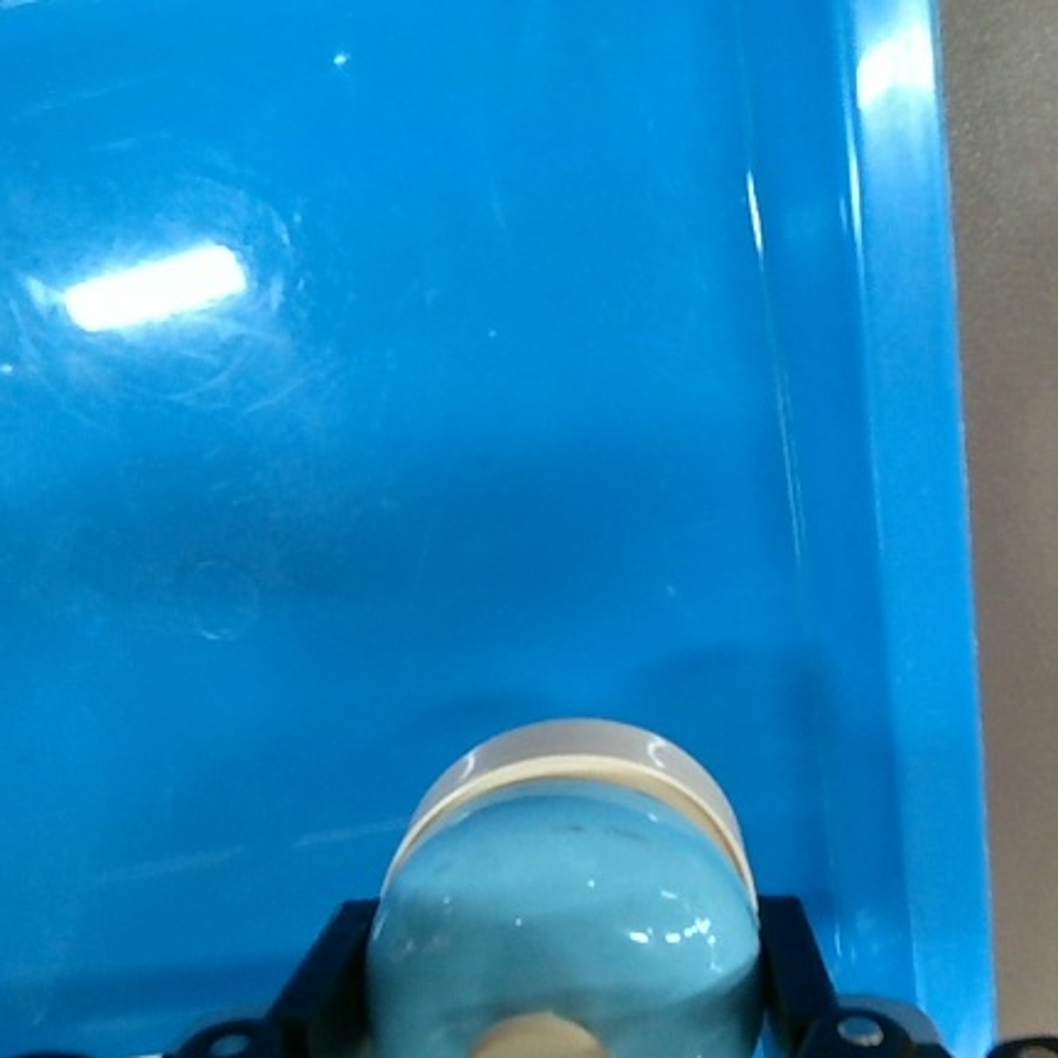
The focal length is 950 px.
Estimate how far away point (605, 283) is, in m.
0.165
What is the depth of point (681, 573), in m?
0.179
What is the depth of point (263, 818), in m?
0.200
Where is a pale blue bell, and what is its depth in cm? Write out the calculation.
Position in the image: (558, 936)
Edges: (366, 948), (759, 948)
Span in the image = 759 − 366 = 393 px
Real span ≈ 5.4 cm
Depth = focal length × real span / span in the image = 950 × 5.4 / 393 = 13.1 cm
